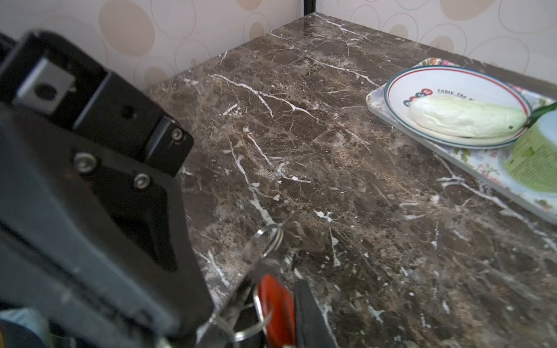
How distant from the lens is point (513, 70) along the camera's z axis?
428 millimetres

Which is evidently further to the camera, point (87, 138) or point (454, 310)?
point (454, 310)

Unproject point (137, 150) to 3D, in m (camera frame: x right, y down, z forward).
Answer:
(-0.072, -0.011, 0.106)

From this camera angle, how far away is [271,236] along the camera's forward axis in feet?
0.840

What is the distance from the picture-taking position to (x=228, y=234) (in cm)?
26.6

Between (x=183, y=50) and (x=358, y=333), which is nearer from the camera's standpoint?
(x=358, y=333)

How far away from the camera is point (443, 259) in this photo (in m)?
0.224

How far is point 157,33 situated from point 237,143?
1.262 feet

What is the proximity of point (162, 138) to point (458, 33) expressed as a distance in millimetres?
655

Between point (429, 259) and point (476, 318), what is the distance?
5.6cm

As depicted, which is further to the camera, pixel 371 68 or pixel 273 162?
pixel 371 68

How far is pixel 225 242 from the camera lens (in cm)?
26.1

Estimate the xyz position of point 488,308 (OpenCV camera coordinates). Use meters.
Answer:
(0.201, 0.120, 0.196)

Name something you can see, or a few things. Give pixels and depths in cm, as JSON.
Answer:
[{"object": "red-orange tag", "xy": [278, 315], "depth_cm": 7.5}]

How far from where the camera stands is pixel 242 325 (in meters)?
0.064

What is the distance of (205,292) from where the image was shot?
6.5cm

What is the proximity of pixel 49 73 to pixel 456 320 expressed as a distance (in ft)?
1.059

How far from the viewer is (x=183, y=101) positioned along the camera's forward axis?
0.453 meters
